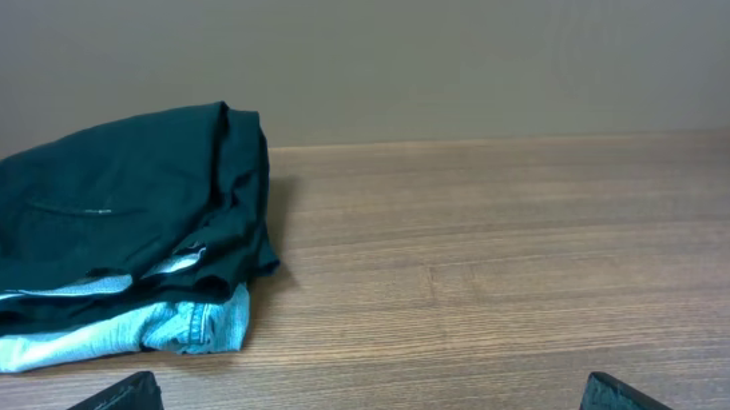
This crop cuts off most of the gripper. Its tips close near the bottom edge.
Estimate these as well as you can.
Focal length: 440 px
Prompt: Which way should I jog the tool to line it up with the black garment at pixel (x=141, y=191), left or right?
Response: left

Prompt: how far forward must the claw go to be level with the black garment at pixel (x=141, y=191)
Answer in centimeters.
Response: 29.4cm

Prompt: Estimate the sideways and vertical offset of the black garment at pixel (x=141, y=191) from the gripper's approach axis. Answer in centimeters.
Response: left 21.0cm, down 5.9cm

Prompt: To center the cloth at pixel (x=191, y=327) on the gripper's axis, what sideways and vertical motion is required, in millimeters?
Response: left 123mm, down 108mm

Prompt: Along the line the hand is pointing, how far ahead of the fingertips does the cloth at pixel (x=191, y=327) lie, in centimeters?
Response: 16.3cm

